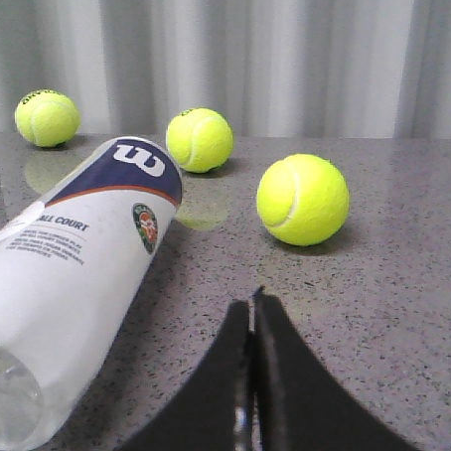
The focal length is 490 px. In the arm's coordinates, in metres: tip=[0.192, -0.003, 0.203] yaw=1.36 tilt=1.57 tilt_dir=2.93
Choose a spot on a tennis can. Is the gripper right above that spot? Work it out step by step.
Tennis can: pixel (72, 273)
Where the gripper would land: below the picture
Offset right in the picture ≈ -0.076 m
Offset up in the picture ≈ 0.081 m
Picture right, in the arm's axes = (cos(yaw), sin(yaw)) = (cos(1.36), sin(1.36)) = (0.209, 0.978)
Picture up, in the arm's axes = (-sin(yaw), cos(yaw)) = (-0.978, 0.209)
Move = offset right * picture right + offset up * picture up = -0.076 * (0.209, 0.978) + 0.081 * (-0.978, 0.209) = (-0.095, -0.057) m
New position = tip + move = (0.192, -0.003) + (-0.095, -0.057) = (0.097, -0.060) m
Distance to move = sqrt((-0.095)^2 + (-0.057)^2) = 0.111 m
Lined up (within 0.02 m)? 0.111 >= 0.02, so no
